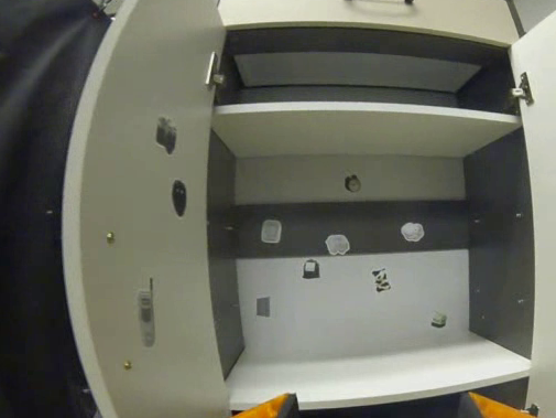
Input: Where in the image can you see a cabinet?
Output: (x=364, y=9)
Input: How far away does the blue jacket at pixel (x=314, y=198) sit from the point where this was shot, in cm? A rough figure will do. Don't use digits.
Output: blue jacket not found
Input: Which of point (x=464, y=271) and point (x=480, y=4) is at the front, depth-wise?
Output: point (x=480, y=4)
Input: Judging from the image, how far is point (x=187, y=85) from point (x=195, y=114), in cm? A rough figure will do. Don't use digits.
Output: five centimetres
